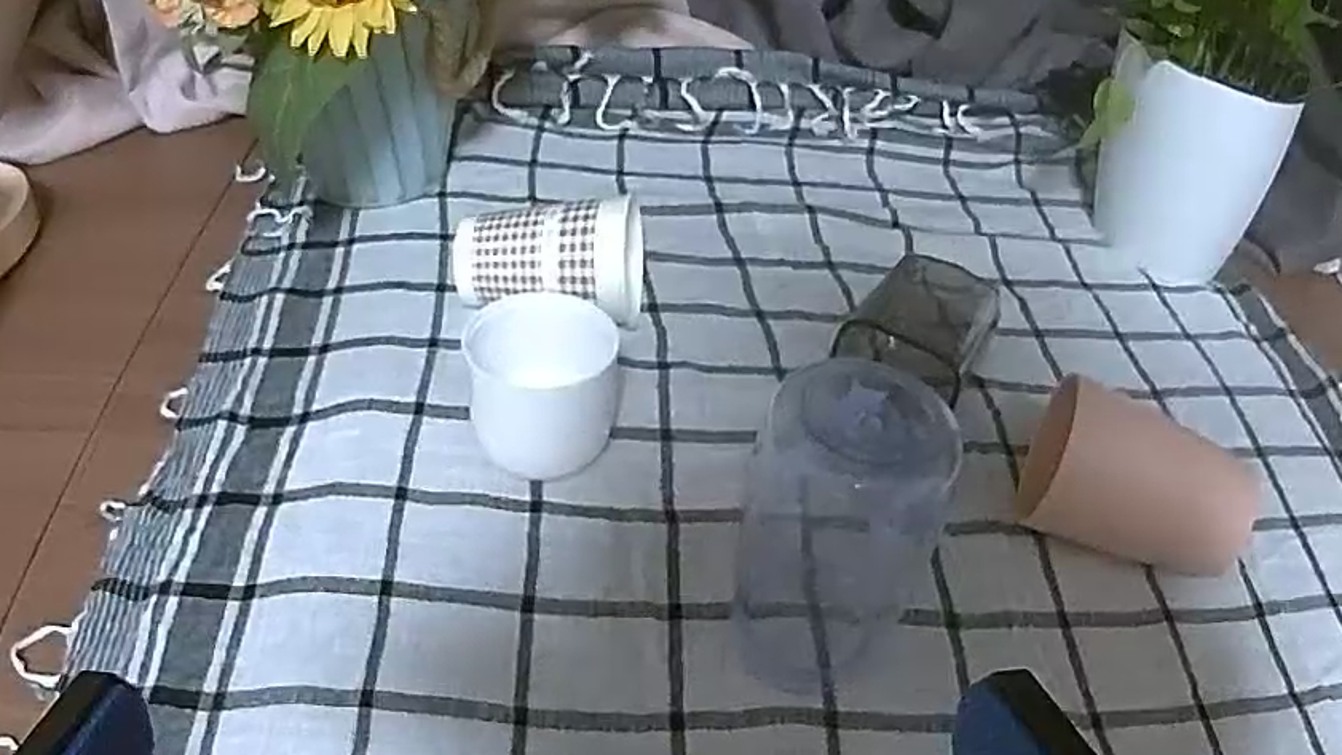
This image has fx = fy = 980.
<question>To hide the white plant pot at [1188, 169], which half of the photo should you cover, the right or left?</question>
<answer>right</answer>
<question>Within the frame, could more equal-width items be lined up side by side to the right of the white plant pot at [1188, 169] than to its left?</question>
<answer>no</answer>
